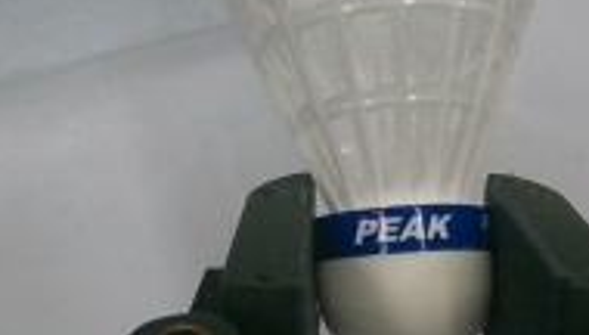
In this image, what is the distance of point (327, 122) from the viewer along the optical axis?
9.2cm

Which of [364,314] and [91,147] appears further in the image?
[91,147]

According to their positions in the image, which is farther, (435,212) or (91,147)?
(91,147)

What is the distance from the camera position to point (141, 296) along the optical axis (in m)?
0.179

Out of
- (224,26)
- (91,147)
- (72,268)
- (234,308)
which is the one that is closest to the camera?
(234,308)

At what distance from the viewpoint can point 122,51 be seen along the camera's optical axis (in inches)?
8.98

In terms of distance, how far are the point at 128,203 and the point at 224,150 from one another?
0.032 metres

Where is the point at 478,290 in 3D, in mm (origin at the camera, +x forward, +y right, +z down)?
(90, 26, 17)

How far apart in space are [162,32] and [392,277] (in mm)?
167

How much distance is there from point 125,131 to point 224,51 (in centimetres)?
4.2

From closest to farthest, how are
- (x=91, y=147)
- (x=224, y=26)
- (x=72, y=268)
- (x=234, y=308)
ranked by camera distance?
(x=234, y=308), (x=72, y=268), (x=91, y=147), (x=224, y=26)

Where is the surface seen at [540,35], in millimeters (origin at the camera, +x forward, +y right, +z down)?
(223, 82, -43)

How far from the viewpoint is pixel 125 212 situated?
0.194 metres

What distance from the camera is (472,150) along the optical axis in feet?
0.309

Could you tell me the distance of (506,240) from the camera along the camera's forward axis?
9.0cm

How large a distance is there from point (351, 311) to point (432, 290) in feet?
0.037

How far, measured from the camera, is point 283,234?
3.46 inches

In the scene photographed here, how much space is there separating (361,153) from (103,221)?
0.120 m

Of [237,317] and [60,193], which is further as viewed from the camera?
[60,193]

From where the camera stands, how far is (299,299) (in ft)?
0.243

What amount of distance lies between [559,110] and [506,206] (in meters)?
0.127

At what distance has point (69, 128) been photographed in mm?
212

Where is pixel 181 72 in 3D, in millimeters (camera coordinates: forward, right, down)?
(222, -35, -29)
